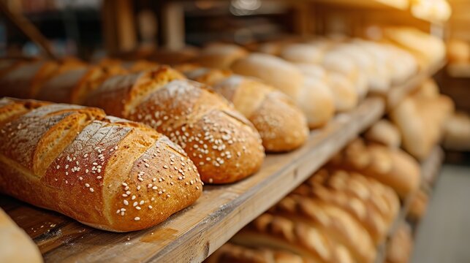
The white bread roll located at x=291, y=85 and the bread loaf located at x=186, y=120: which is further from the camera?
the white bread roll
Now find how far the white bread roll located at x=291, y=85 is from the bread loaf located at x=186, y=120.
28.4 cm
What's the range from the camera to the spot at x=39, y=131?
76.9 cm
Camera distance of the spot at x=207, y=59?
120.6 cm
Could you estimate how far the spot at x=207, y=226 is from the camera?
74.8 cm
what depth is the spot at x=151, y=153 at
74.9 cm
